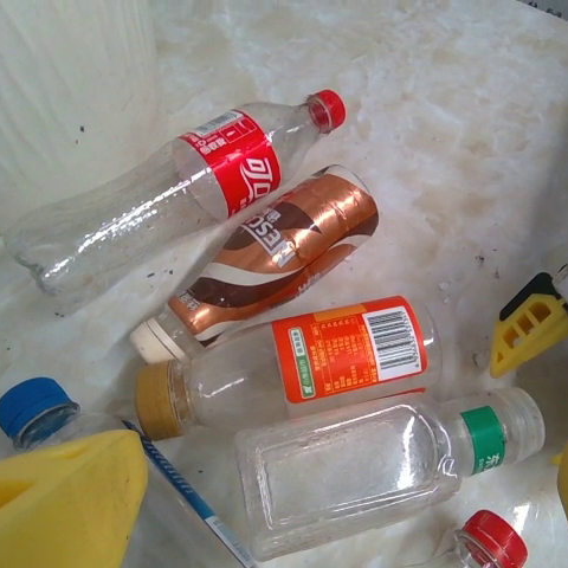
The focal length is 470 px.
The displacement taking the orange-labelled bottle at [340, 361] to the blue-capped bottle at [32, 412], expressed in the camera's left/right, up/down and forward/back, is 5.8 inches left, 0.9 inches down and 0.6 inches back.
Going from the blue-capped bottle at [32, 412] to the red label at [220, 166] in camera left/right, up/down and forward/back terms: 2.9 inches right, 5.4 inches up and 2.7 inches forward.
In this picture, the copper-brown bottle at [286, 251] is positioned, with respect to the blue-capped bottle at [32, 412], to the right.
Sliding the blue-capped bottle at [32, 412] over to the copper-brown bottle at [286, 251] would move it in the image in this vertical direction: up.
